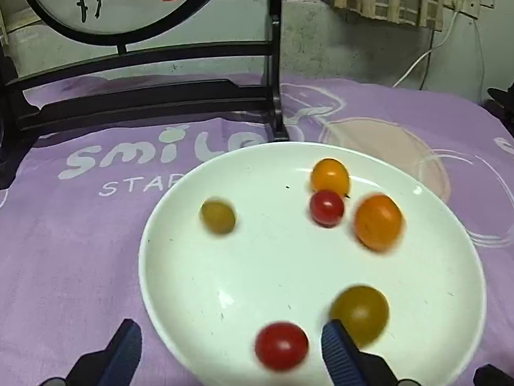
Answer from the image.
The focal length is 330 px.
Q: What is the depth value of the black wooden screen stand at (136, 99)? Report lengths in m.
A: It's 0.354 m away.
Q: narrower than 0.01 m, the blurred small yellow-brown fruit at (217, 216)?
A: no
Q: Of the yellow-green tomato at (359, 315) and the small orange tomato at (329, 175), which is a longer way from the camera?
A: The small orange tomato, I'd say.
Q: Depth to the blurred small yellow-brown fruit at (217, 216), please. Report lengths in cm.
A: Around 24.2 cm.
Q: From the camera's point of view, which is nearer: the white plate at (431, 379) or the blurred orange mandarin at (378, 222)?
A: Looks like the white plate.
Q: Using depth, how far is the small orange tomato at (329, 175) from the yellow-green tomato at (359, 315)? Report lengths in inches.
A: About 5.6 in.
